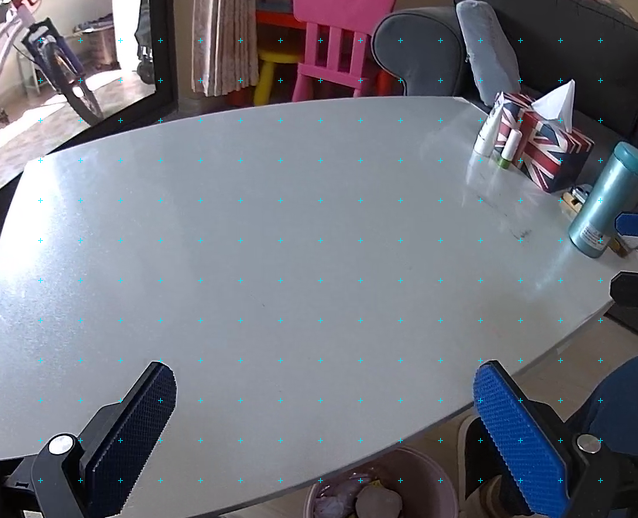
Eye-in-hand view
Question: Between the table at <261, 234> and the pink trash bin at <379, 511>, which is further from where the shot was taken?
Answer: The pink trash bin

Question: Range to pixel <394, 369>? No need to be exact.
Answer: ~275 mm

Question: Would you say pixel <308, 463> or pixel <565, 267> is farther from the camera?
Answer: Pixel <565, 267>

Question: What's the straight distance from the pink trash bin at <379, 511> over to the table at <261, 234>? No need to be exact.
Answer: ~515 mm

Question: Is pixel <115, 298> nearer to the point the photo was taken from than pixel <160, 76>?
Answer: Yes

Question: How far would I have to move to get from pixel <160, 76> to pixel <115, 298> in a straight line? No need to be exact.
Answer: ~1423 mm

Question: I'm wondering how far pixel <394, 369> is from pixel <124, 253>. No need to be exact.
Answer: ~280 mm

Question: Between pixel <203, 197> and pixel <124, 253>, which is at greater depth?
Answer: Pixel <203, 197>

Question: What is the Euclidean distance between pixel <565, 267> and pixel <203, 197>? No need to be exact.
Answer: ~450 mm

